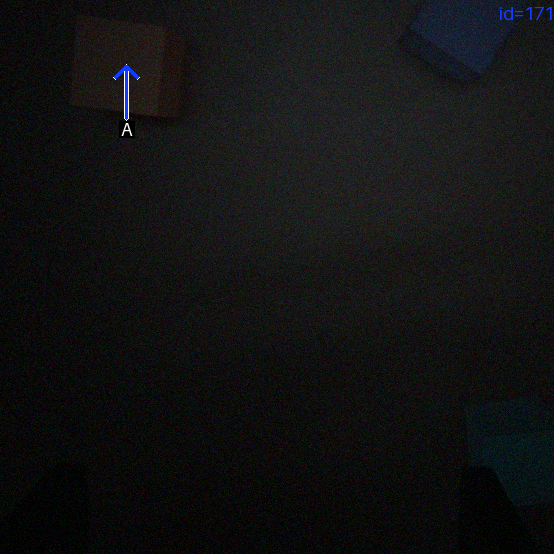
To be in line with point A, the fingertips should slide 11.7 centimetres left.
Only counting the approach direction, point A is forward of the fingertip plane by 27.0 centimetres.
